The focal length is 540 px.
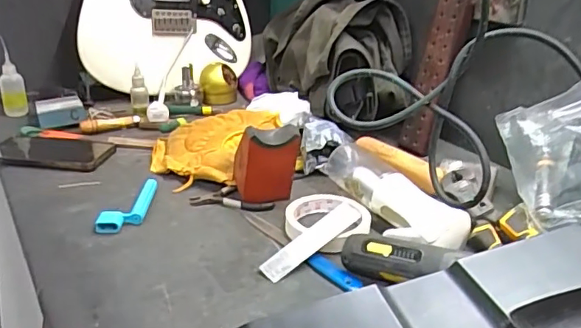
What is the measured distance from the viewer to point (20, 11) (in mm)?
926

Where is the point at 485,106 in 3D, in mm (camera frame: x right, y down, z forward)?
(272, -80, 747)

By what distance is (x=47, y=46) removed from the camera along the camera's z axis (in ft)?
3.153

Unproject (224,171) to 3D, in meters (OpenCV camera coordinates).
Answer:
(-0.086, 0.010, 0.696)

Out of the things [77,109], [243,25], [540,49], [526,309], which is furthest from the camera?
[243,25]

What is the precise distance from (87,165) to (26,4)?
0.384 m

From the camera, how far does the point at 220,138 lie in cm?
74.0

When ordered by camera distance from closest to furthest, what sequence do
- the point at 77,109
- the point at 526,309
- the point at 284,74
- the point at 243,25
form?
the point at 526,309, the point at 77,109, the point at 284,74, the point at 243,25

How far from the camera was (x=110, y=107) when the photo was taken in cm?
94.9

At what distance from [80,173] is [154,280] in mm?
268

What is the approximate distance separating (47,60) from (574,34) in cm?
84.5

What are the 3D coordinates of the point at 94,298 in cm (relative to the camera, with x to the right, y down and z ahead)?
(-18.0, 12.3, 49.1)

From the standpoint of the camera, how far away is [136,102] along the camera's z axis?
0.930m

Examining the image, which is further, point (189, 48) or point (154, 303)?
point (189, 48)

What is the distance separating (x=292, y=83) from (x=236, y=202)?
34.2 centimetres

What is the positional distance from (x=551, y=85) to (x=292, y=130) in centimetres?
34.1

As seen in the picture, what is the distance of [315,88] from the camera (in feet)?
2.745

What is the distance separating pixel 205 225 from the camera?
61.1cm

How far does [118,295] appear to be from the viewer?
0.495 meters

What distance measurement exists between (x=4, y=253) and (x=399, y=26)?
2.542ft

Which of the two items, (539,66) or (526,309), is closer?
(526,309)

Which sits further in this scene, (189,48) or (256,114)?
(189,48)

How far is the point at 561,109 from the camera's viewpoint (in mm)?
581
